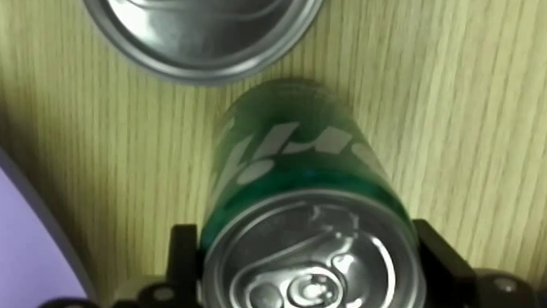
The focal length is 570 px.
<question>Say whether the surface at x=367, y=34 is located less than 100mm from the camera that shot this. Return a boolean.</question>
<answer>False</answer>
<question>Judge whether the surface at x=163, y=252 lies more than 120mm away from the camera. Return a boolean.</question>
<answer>True</answer>
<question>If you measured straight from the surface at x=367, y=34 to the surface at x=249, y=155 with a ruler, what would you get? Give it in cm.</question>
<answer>8.9cm</answer>
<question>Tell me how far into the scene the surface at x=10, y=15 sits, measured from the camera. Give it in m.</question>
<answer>Depth: 0.223m.</answer>
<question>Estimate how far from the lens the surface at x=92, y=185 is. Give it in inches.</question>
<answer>Depth: 9.7in.</answer>
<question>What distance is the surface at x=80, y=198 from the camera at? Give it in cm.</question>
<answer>24.9cm or so.</answer>
